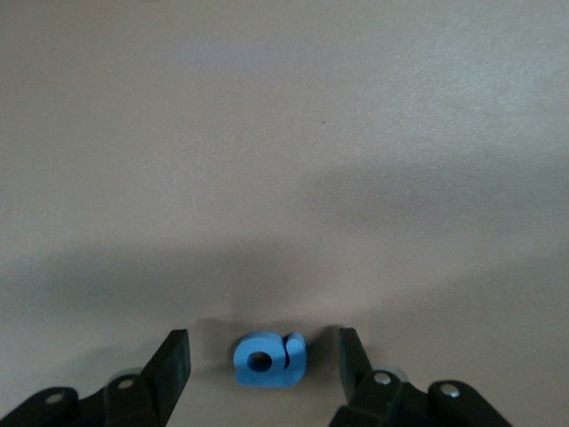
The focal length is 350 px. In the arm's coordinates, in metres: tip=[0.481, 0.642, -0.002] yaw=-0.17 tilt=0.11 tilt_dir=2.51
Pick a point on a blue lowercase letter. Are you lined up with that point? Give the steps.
Blue lowercase letter: pixel (270, 360)
Spot straight below the gripper: (263, 340)
Error right in the image ≈ 0.004 m
Error up in the image ≈ -0.010 m
Image right, in the arm's axes = (cos(yaw), sin(yaw)) = (cos(-0.17), sin(-0.17)) = (0.986, -0.169)
Image up, in the arm's axes = (-sin(yaw), cos(yaw)) = (0.169, 0.986)
Move = error right · image right + error up · image up = 0.004 · (0.986, -0.169) + (-0.010) · (0.169, 0.986) = (0.002, -0.011) m
Goal = tip + move = (0.481, 0.642) + (0.002, -0.011) = (0.483, 0.631) m
Distance to move = √(0.002² + (-0.011)²) = 0.011 m
Lined up (within 0.02 m)? 0.011 < 0.02, so yes
